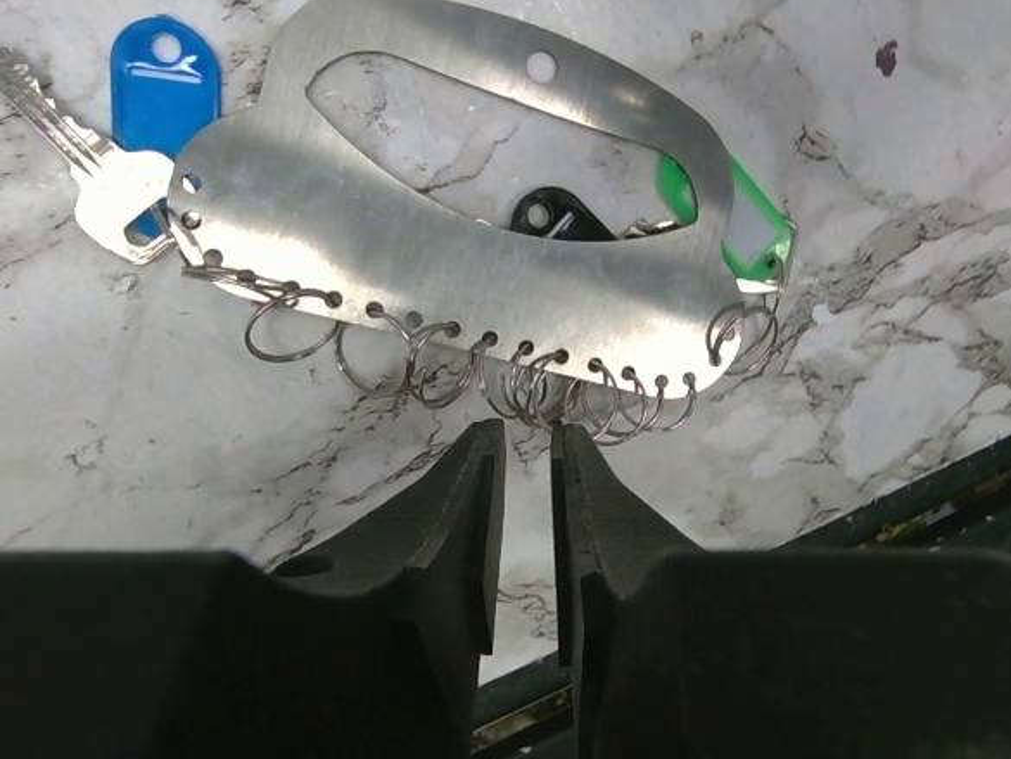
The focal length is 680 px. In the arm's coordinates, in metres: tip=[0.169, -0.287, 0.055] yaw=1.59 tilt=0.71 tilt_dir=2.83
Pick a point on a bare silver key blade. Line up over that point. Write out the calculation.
Bare silver key blade: at (121, 182)
Going straight down, the gripper lands at: (493, 390)
Gap right in the image ≈ -0.085 m
Gap up in the image ≈ 0.056 m
Image right, in the arm's axes = (cos(yaw), sin(yaw)) = (cos(1.59), sin(1.59)) = (-0.019, 1.000)
Image up, in the arm's axes = (-sin(yaw), cos(yaw)) = (-1.000, -0.019)
Move = gap right × image right + gap up × image up = -0.085 × (-0.019, 1.000) + 0.056 × (-1.000, -0.019) = (-0.054, -0.086) m
New position = tip + move = (0.169, -0.287) + (-0.054, -0.086) = (0.115, -0.373) m
Length of the move = √((-0.054)² + (-0.086)²) = 0.102 m
Already lined up (within 0.02 m)? 0.102 ≥ 0.02, so no
